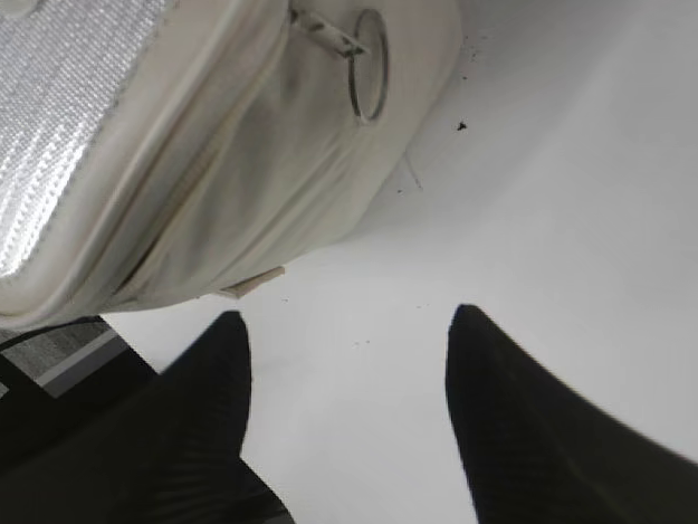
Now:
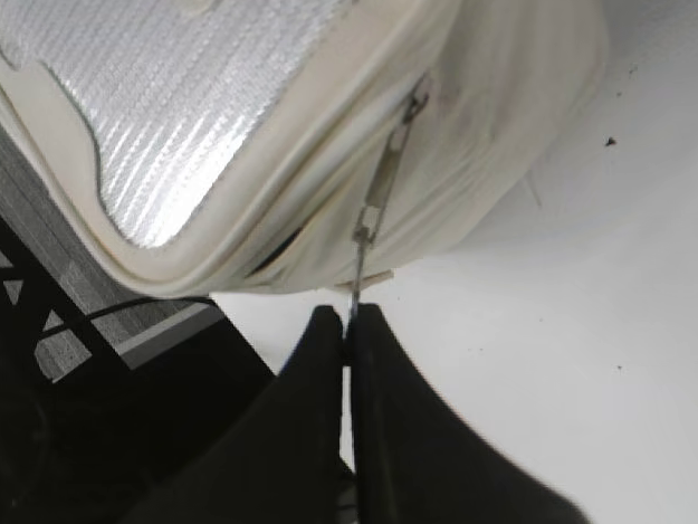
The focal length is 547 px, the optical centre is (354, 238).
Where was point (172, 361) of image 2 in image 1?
[98, 384]
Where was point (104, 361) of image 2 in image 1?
[23, 394]
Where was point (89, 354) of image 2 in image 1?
[6, 389]
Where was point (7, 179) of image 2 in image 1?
out of view
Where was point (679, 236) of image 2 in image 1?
[533, 209]
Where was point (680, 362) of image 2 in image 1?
[547, 328]
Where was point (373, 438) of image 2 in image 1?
on the gripper
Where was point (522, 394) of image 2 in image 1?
[412, 377]
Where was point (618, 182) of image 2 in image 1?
[474, 164]
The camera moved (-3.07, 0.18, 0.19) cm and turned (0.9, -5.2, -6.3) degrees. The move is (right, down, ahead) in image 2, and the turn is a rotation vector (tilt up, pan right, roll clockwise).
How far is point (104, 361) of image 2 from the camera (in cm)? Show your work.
Same point in image 1: (23, 394)
Lens distortion: small
Without the rotation = (23, 394) rotated by (-0.9, 5.2, 6.3) degrees = (72, 362)
Shift in x = 72 - 104 = -32 px
Pixels from centre = 72 - 354 = -282 px
Depth = (focal length * move right - pixels from centre * move ahead) / shift = (547 * (-3.07) - (-282) * 0.19) / (-32) = (-1679.29 - (-53.58)) / (-32) = -1625.71 / (-32) = 50.8 cm
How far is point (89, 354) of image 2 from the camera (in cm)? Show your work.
Same point in image 1: (6, 389)
Lens distortion: small
Without the rotation = (6, 389) rotated by (-0.9, 5.2, 6.3) degrees = (57, 355)
Shift in x = 57 - 89 = -32 px
Pixels from centre = 57 - 354 = -297 px
Depth = (focal length * move right - pixels from centre * move ahead) / shift = (547 * (-3.07) - (-297) * 0.19) / (-32) = (-1679.29 - (-56.43)) / (-32) = -1622.86 / (-32) = 50.7 cm
